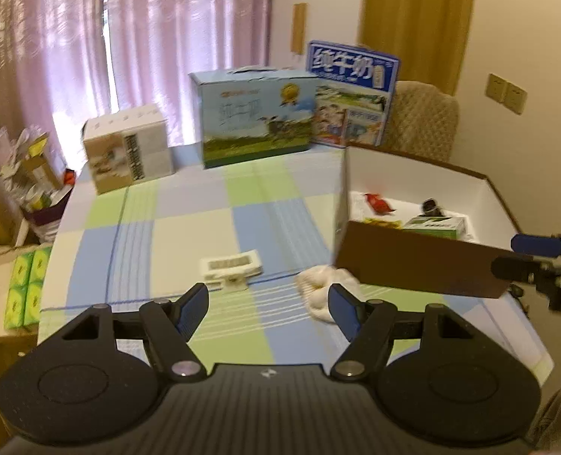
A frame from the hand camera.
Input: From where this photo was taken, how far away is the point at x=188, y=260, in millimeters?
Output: 417 mm
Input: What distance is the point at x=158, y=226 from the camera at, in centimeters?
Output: 46.3 cm
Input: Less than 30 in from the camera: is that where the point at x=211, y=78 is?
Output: Yep
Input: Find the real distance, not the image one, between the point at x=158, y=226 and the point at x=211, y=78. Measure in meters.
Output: 0.311 m
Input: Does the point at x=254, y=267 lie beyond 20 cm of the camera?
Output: Yep
